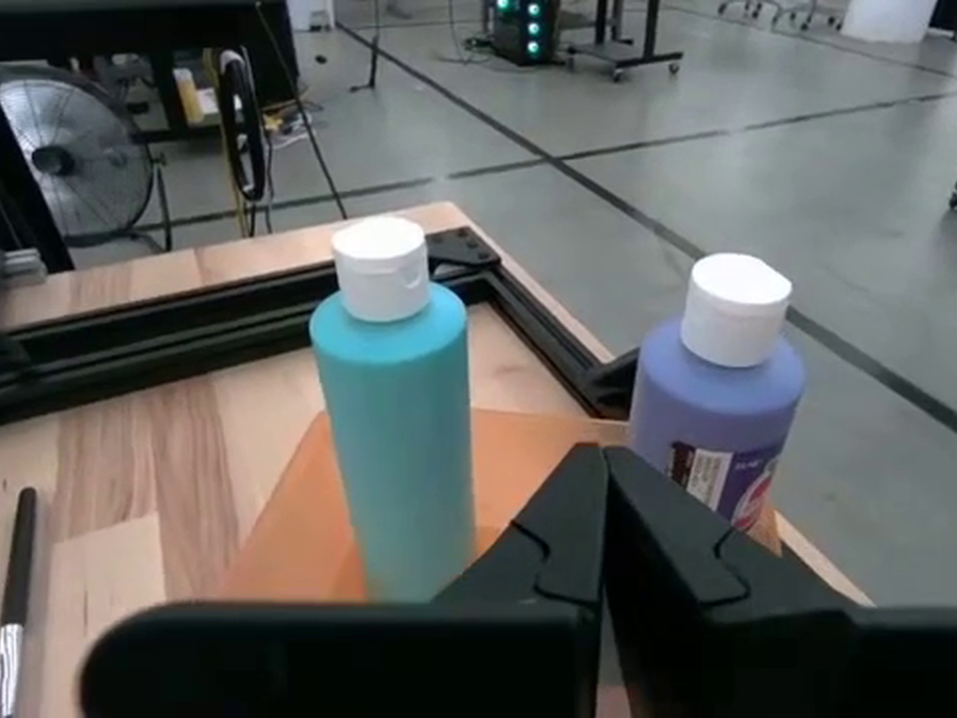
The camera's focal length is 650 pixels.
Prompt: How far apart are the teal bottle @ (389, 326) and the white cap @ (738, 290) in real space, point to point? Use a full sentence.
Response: The direct distance between the teal bottle @ (389, 326) and the white cap @ (738, 290) works out to 104 mm.

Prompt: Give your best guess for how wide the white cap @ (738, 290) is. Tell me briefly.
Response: For the white cap @ (738, 290), the width is 27 mm.

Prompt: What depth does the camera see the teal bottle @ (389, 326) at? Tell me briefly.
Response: The scene depth at the teal bottle @ (389, 326) is 200 mm.

